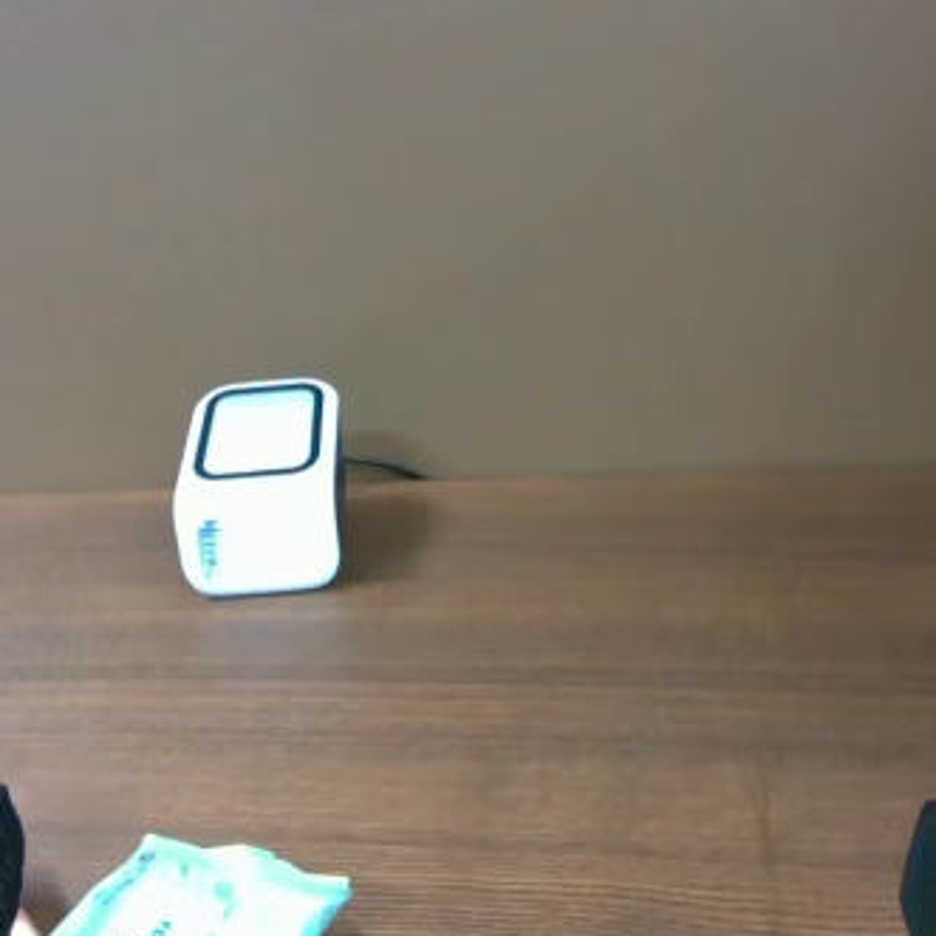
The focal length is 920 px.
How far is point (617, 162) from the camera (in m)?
0.54
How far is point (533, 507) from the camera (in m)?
0.59
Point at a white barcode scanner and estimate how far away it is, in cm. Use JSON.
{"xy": [261, 482], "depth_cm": 50.8}
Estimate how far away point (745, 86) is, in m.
0.52
